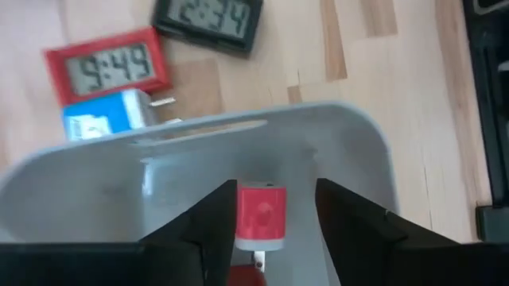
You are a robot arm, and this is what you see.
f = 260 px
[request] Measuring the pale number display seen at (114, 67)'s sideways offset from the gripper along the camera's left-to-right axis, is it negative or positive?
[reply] negative
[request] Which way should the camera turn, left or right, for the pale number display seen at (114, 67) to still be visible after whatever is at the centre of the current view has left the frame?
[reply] left
